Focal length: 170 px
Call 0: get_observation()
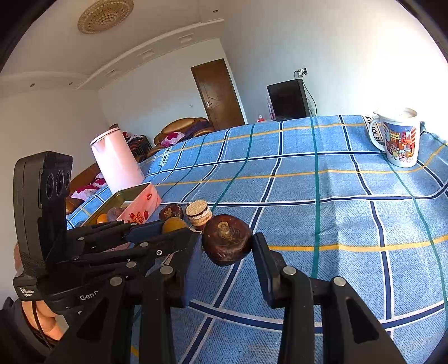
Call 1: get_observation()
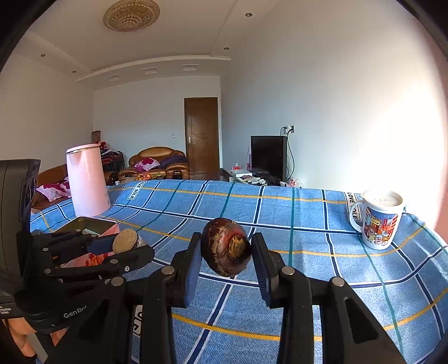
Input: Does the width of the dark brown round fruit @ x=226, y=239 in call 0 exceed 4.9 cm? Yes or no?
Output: no
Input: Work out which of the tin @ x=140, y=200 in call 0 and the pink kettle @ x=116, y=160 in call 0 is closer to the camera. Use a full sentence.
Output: Out of the tin @ x=140, y=200 in call 0 and the pink kettle @ x=116, y=160 in call 0, closest to the camera is the tin.
